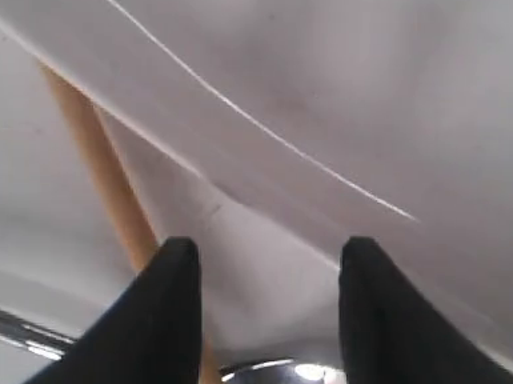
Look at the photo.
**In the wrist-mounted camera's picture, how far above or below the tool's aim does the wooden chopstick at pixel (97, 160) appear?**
Up by 0.4 inches

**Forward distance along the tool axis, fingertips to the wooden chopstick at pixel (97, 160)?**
1.3 inches

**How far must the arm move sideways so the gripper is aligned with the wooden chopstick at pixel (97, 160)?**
Left by 1.5 inches

